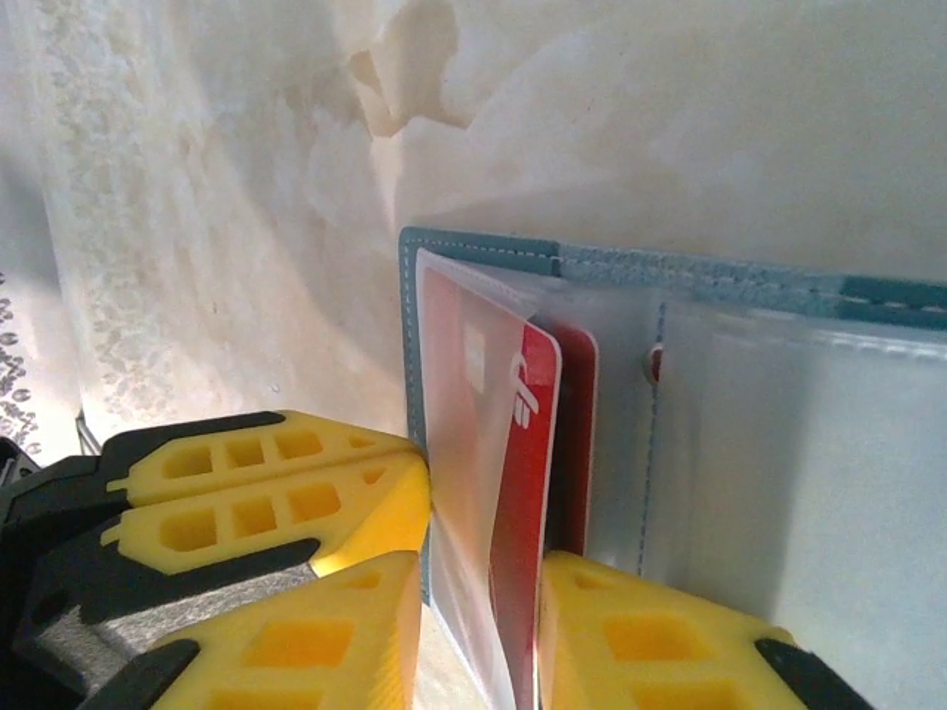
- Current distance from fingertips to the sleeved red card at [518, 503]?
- 1.5 cm
